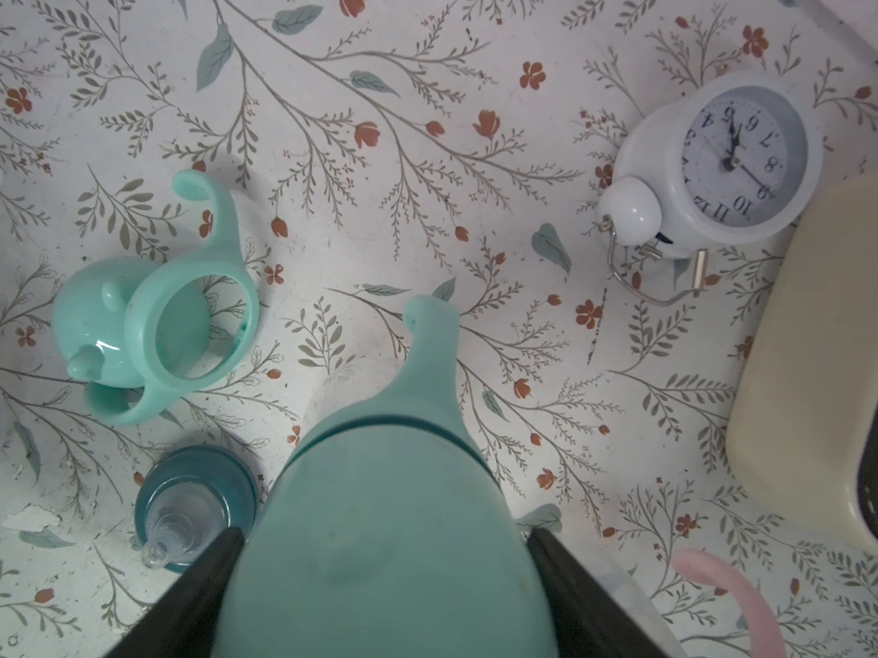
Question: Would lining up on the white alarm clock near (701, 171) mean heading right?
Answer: yes

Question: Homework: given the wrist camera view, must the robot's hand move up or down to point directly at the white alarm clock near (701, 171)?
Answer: up

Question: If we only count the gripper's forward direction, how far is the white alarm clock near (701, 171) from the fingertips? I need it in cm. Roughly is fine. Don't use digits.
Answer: sixteen centimetres

